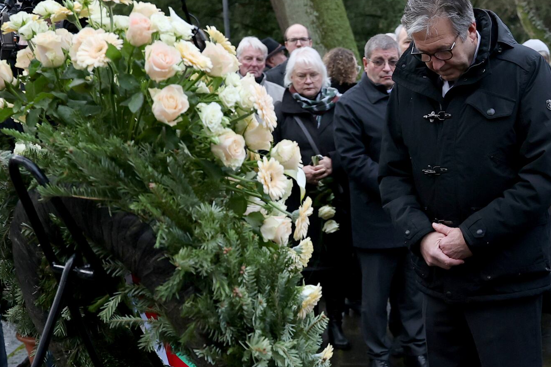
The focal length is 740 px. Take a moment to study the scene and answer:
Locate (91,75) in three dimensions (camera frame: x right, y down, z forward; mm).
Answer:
(-482, -284, 1946)

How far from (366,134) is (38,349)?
3230 millimetres

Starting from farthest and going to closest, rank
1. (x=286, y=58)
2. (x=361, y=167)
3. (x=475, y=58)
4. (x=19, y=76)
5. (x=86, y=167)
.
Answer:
(x=286, y=58) → (x=361, y=167) → (x=475, y=58) → (x=19, y=76) → (x=86, y=167)

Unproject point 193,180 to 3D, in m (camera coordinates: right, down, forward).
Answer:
(-0.20, -0.01, 1.82)

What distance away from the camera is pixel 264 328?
5.51ft

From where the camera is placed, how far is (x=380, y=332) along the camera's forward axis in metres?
4.76

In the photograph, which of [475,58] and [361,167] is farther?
[361,167]

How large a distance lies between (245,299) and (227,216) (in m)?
0.22

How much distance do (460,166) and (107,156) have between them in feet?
4.73

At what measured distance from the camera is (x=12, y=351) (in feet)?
17.3

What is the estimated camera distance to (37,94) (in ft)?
6.55

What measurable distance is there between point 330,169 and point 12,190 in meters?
3.22

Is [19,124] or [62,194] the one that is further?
[19,124]

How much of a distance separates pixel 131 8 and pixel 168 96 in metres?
0.46

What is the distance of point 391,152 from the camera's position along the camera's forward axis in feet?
10.0

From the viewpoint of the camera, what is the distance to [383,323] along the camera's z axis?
479 centimetres

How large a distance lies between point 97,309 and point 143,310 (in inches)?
7.5

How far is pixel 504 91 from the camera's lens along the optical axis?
8.79ft

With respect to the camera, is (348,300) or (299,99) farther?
(348,300)

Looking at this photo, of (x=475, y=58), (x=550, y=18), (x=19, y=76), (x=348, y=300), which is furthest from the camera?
(x=550, y=18)

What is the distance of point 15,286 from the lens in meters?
2.19

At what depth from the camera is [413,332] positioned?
489cm

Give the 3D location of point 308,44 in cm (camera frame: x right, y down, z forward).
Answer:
(32, -134, 710)
